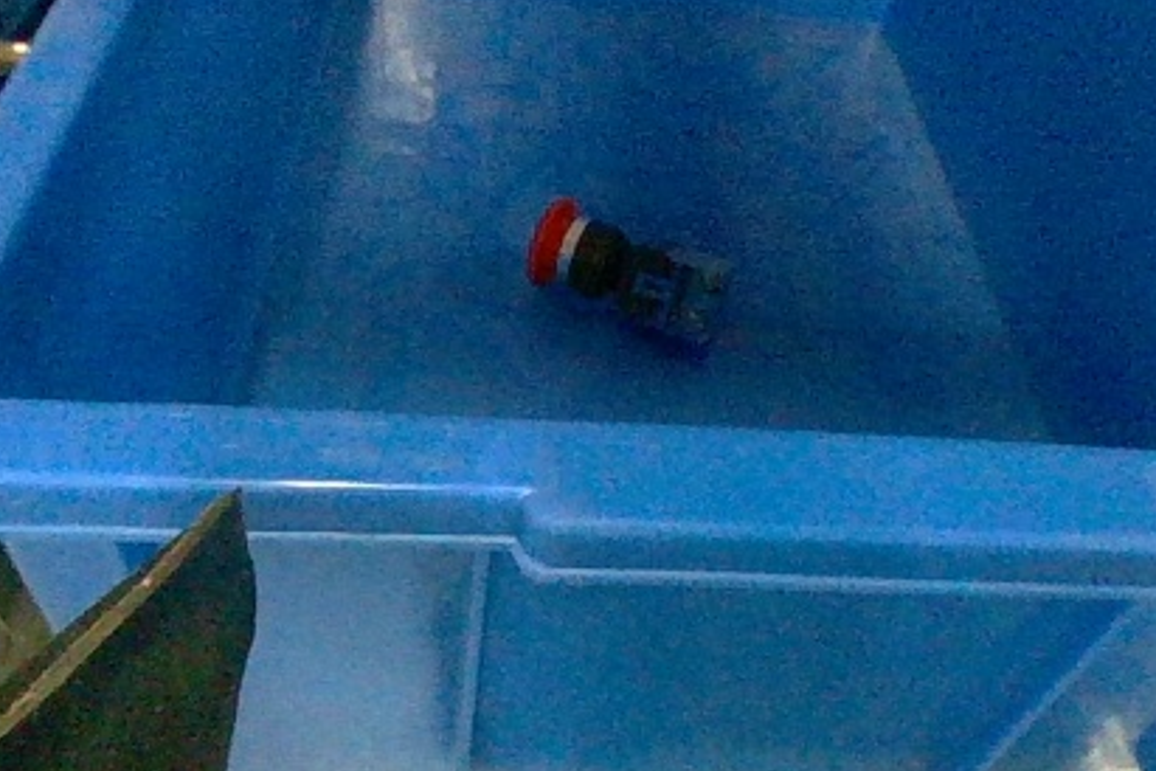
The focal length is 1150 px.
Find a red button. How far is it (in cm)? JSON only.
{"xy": [628, 274], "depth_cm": 45.0}
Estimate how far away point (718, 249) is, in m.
0.513
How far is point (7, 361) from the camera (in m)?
0.219
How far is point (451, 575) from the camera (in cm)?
21.9
